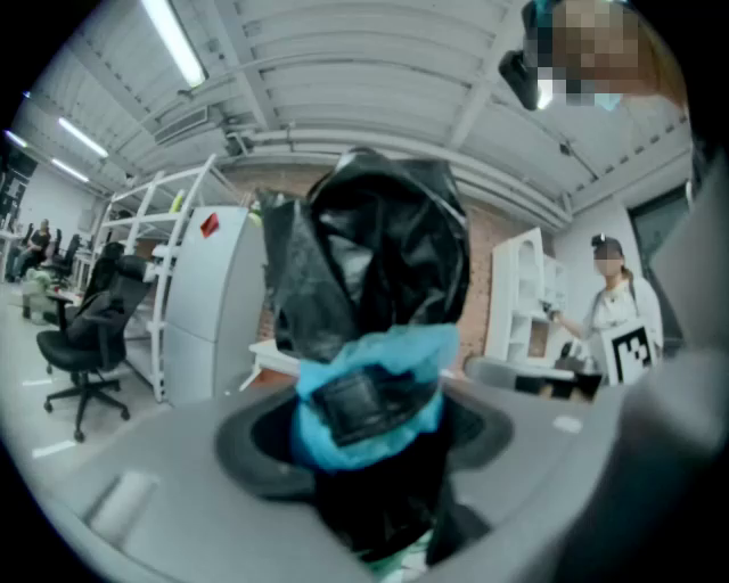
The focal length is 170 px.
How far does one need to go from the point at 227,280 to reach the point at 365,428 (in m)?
1.132

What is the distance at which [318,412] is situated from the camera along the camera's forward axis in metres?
0.070

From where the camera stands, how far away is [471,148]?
118.7cm

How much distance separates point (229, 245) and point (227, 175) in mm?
1585

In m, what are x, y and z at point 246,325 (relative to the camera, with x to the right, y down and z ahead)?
(-0.883, 0.251, 1.118)

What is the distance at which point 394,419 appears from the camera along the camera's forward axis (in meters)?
0.061

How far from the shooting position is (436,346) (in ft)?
0.236

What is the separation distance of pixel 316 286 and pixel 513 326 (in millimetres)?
1721

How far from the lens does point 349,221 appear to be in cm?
9.1

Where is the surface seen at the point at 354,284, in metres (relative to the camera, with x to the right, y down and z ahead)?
(-0.005, -0.004, 0.083)

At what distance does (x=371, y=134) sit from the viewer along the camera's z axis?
1.155 metres

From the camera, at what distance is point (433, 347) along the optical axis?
0.072 meters

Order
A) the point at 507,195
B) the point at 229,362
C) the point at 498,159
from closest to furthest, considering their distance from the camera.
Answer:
the point at 229,362 → the point at 498,159 → the point at 507,195

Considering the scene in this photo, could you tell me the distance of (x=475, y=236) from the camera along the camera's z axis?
1.528m

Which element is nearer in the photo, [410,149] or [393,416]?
[393,416]

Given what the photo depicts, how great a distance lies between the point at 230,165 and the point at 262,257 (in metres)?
1.645

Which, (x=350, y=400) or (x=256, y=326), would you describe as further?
(x=256, y=326)

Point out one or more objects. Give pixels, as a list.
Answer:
- teal strap (368, 457)
